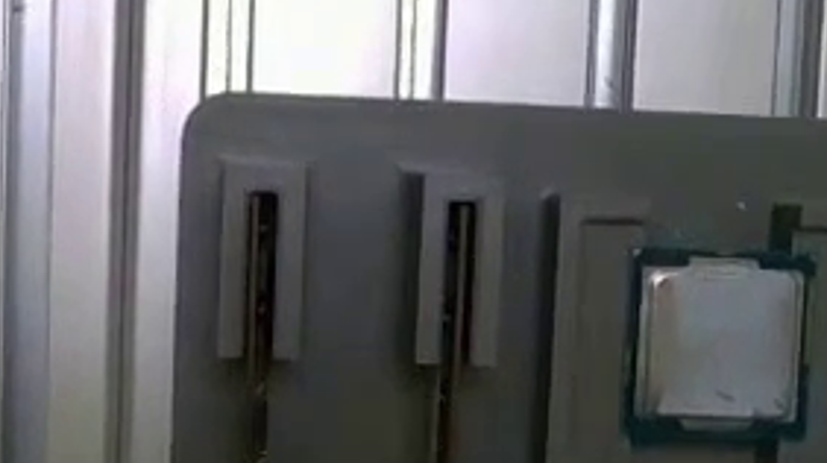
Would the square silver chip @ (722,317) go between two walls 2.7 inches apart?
Yes.
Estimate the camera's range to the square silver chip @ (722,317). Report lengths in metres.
Along the camera's viewing axis, the square silver chip @ (722,317) is 0.221 metres out.
